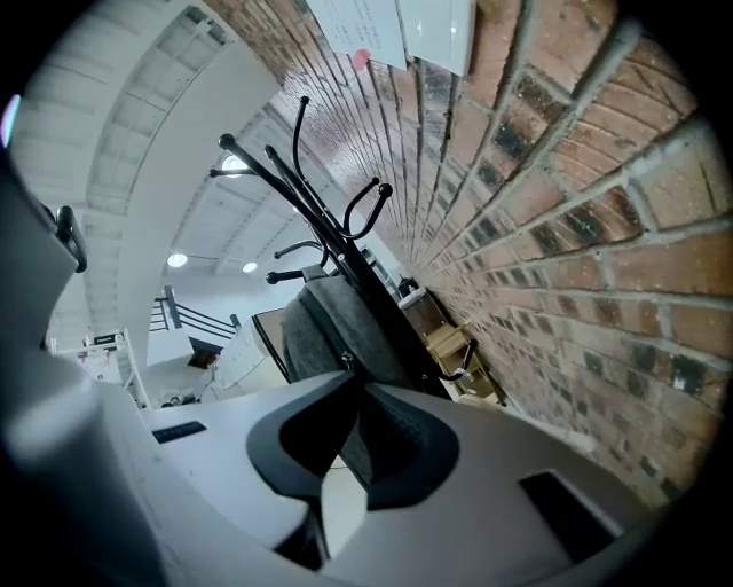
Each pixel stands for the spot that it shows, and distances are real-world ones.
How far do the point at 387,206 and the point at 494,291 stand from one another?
796 millimetres

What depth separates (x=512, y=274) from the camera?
1.093 ft

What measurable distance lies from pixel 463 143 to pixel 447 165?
0.08m

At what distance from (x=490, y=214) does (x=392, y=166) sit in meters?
0.37

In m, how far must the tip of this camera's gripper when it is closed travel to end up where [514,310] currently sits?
0.56

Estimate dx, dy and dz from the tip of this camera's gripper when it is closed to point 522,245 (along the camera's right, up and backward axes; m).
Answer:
(0.294, 0.134, -0.136)

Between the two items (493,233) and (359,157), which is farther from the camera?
(359,157)

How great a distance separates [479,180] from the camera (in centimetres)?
23.2

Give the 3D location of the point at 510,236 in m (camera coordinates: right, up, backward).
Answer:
(0.275, 0.102, -0.261)

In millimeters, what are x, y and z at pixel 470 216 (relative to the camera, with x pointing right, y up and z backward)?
(241, 171, -341)

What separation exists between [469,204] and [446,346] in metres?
1.18

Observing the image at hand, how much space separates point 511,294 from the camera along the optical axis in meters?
0.39

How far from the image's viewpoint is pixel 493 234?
30.8cm

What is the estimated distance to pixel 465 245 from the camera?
0.48 m

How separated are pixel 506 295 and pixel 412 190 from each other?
1.445ft

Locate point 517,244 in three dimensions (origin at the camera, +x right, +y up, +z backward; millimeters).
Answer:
(286, 86, -256)

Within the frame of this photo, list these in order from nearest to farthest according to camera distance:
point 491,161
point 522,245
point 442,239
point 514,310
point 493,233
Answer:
point 491,161, point 522,245, point 493,233, point 514,310, point 442,239

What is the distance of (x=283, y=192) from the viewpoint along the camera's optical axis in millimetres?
234

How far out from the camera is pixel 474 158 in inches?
7.93

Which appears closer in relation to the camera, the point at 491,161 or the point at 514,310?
the point at 491,161

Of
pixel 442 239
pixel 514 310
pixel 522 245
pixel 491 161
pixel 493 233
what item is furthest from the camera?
pixel 442 239

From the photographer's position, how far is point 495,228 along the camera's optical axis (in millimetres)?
289

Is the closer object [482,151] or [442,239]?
[482,151]

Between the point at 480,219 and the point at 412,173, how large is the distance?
0.23 meters

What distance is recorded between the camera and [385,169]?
54.9 centimetres
